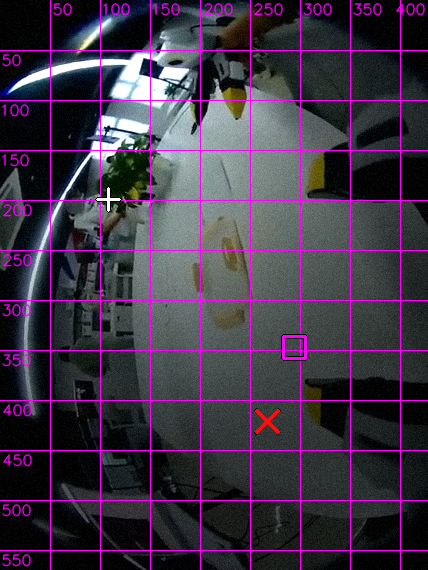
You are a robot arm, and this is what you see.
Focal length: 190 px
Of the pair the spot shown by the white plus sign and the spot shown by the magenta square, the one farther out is the spot shown by the white plus sign.
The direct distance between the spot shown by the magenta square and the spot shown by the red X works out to 12.6 cm.
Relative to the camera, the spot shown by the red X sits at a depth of 21.8 cm.
